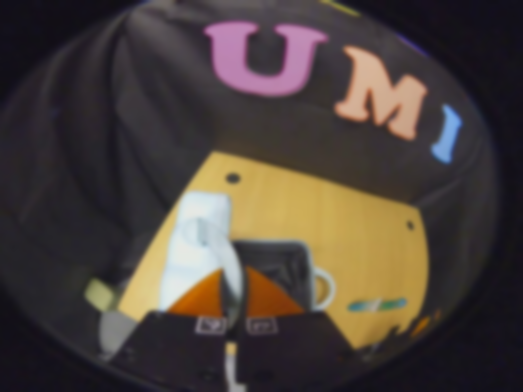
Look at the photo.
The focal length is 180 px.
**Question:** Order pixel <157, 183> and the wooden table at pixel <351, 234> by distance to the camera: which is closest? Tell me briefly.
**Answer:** It looks like the wooden table at pixel <351, 234> is nearer.

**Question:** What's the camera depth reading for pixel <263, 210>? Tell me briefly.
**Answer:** Somewhere near 20.7 inches.

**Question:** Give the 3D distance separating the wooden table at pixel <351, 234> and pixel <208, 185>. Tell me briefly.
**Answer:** It comes to 20.2 inches.

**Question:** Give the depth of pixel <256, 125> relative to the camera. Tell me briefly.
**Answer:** It's roughly 19.4 inches from the lens.

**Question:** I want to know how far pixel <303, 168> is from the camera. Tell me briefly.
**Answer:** Roughly 24.3 inches.

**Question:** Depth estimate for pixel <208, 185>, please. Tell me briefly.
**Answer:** Looks like 22.1 inches.

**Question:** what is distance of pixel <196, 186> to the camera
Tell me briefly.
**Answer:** I'd estimate 21.7 inches.

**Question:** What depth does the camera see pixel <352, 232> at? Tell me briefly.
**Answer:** Depth: 20.1 inches.

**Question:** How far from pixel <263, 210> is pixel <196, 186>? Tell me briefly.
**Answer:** Around 9.4 inches, point to point.

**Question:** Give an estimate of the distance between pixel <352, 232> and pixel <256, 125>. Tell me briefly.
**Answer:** That's roughly 19.3 inches.

